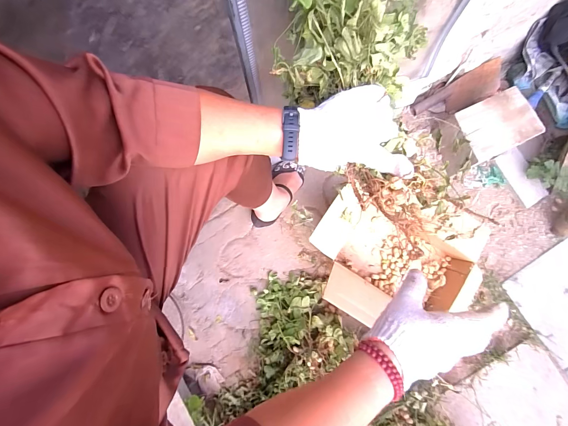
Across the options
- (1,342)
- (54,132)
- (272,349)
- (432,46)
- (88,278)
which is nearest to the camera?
(1,342)

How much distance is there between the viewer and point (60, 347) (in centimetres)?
17.0

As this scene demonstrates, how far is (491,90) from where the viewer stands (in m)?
0.920

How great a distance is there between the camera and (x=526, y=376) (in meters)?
0.812

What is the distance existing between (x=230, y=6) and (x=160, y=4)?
84.5 cm

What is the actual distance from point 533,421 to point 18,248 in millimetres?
1200

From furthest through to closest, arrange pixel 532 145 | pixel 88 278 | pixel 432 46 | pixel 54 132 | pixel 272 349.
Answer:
pixel 532 145, pixel 272 349, pixel 432 46, pixel 54 132, pixel 88 278

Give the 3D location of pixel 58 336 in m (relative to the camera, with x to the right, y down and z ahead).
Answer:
(-0.139, 0.076, 0.172)

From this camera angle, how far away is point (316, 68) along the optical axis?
0.352m

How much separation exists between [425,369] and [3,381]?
1.127 ft

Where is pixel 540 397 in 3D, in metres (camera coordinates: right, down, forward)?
(0.731, 0.527, 0.802)

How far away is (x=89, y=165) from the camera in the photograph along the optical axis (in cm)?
27.4

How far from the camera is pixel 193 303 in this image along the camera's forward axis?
783 mm

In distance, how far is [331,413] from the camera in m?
0.254

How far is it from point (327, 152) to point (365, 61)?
11.1cm

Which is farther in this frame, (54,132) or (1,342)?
(54,132)

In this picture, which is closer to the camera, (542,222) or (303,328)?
(303,328)

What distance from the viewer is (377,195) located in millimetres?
325

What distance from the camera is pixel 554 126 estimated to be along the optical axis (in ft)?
3.011

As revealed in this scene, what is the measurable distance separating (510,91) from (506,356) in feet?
2.528

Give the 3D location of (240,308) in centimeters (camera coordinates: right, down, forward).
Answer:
(-12.3, 27.0, 79.6)

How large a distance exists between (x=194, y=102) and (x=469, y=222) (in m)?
0.759

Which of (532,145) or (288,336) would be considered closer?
(288,336)
